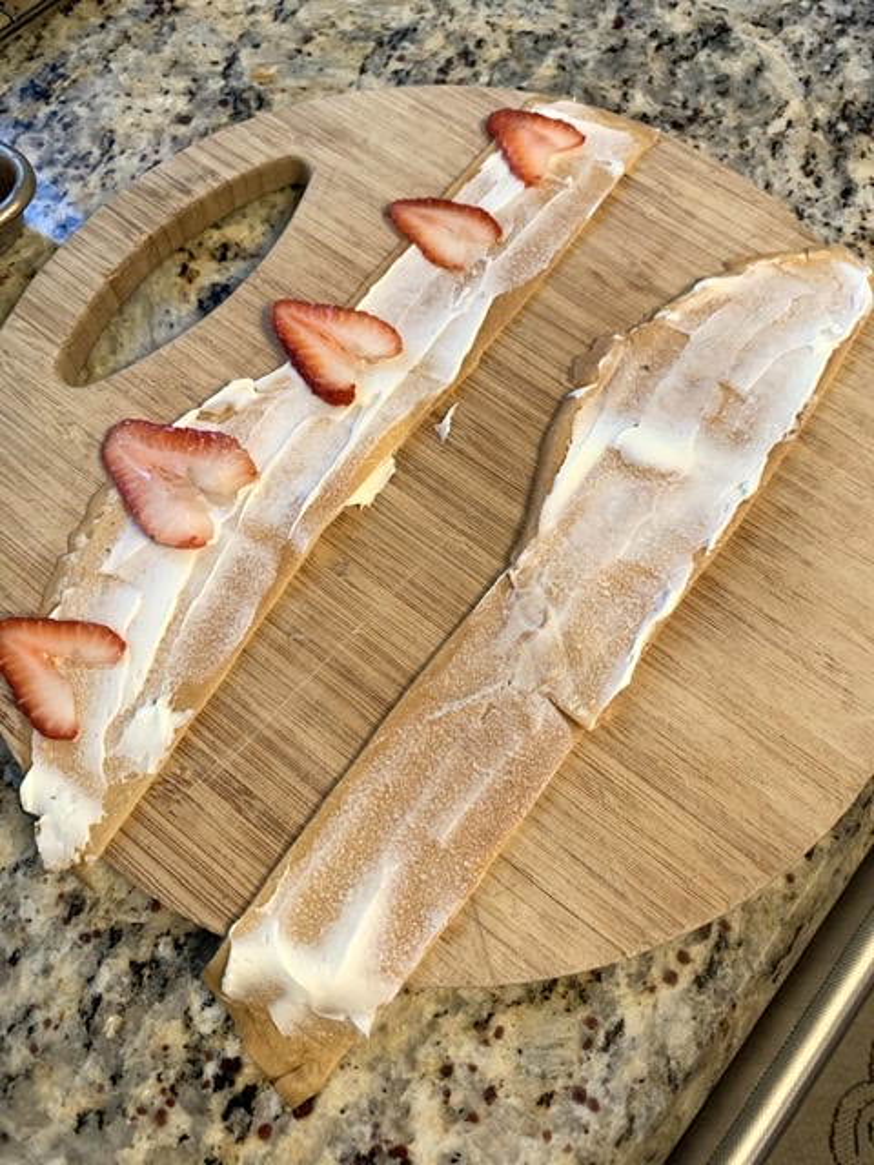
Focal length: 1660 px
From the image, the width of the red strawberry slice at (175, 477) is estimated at 39 millimeters.
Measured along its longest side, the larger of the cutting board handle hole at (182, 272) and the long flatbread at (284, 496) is the long flatbread.
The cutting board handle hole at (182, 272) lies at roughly 542 millimeters from the camera.
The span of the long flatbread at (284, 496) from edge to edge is 49 millimeters.
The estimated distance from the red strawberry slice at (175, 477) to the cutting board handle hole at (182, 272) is 100 millimeters.
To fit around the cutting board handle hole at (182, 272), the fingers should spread 32 millimeters.
